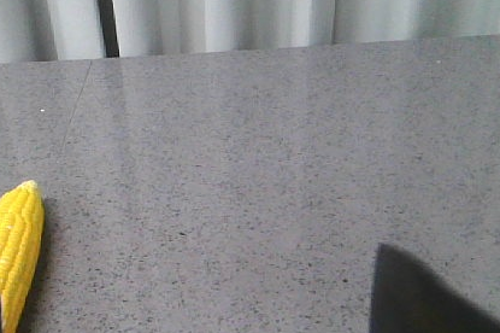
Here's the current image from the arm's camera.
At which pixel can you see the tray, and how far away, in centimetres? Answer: No tray in this image.
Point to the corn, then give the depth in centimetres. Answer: x=7, y=245, 39.8 cm
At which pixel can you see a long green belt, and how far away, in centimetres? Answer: Not in view.
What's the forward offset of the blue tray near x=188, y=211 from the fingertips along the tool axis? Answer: No blue tray in view.
